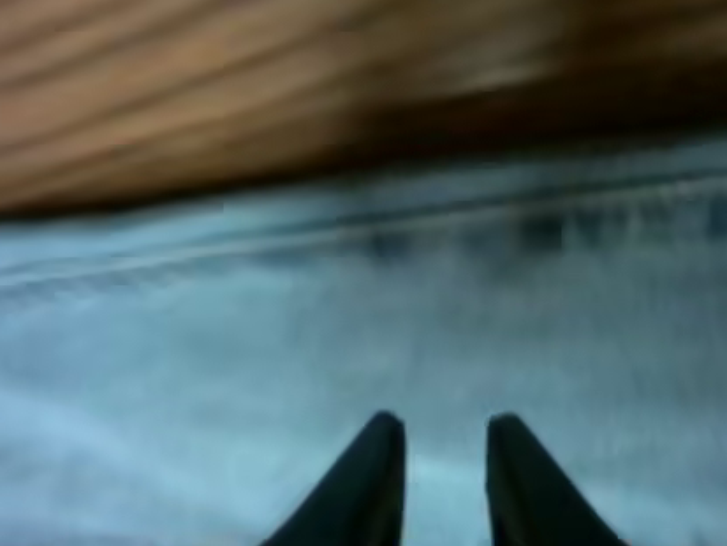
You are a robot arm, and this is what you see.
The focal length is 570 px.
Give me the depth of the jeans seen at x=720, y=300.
11 cm
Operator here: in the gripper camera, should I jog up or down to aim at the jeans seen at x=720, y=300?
Up
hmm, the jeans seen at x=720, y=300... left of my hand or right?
Right
